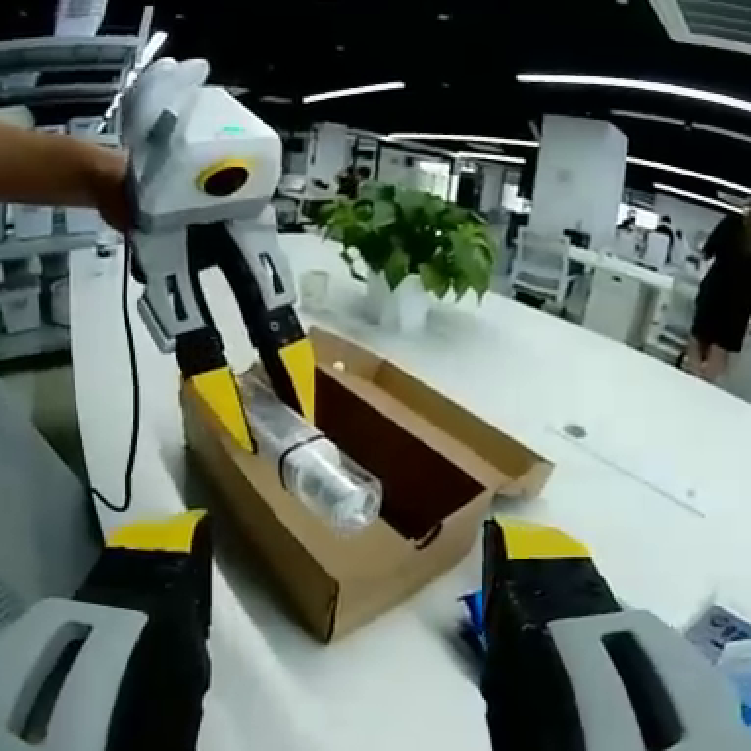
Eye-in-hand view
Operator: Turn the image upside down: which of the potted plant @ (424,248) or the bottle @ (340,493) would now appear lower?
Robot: The potted plant
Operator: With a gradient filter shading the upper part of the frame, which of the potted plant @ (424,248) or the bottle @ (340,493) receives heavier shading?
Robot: The potted plant
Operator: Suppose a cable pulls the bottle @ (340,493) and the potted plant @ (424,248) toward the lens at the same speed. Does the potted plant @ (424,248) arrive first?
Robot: No
